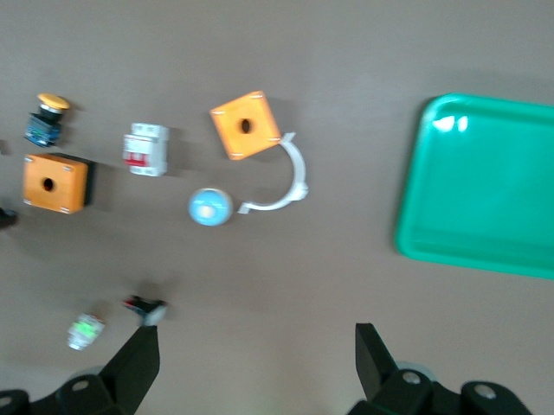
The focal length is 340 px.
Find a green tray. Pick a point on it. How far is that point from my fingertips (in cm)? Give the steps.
Where the fingertips would meet: pixel (256, 330), depth ~ 16.4 cm
Green tray: pixel (478, 211), depth ~ 55.1 cm
Ahead = object depth - fingertip depth = 55.1 - 16.4 = 38.7 cm
Right of the fingertips ~ 34.1 cm
Down from the fingertips ~ -5.6 cm
Distance = sqrt(ahead**2 + right**2 + down**2) = sqrt(38.7**2 + 34.1**2 + (-5.6)**2) = 51.9 cm
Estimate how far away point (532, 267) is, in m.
0.54
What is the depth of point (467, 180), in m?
0.54
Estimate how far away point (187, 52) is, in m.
0.51
